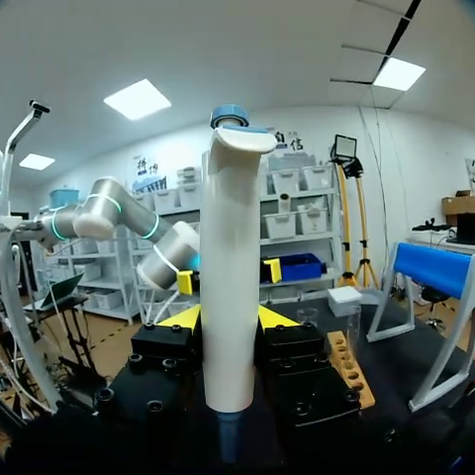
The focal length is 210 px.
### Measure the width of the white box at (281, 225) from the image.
The real width of the white box at (281, 225) is roughly 0.26 m.

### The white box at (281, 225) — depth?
Relative to the camera, the white box at (281, 225) sits at a depth of 1.88 m.

